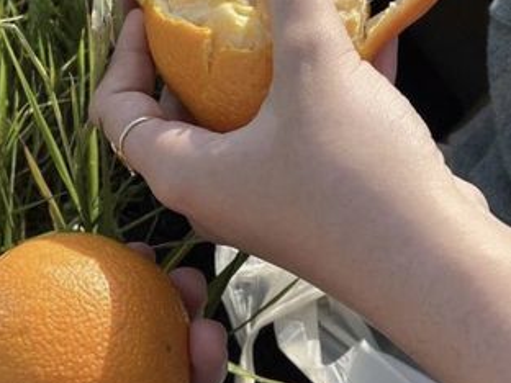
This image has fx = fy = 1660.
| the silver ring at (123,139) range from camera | 54.2 centimeters |
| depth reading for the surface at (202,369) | 52.6 centimeters |
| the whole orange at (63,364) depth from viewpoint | 48.9 centimeters |
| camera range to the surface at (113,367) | 49.3 centimeters |
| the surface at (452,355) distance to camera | 49.0 centimeters |
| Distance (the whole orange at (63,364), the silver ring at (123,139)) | 8.7 centimeters |
